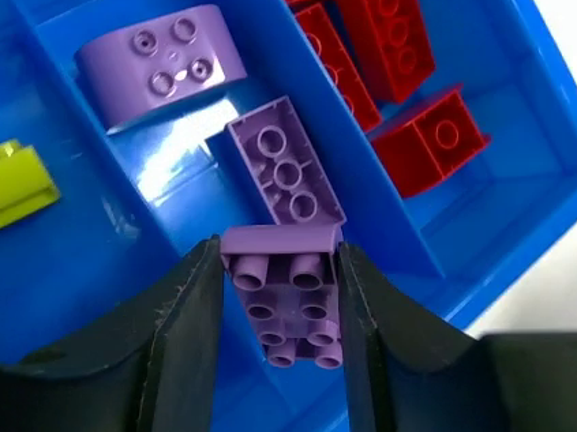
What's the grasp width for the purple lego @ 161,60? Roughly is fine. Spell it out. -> Three centimetres.
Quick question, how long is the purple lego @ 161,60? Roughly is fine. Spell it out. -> Six centimetres.
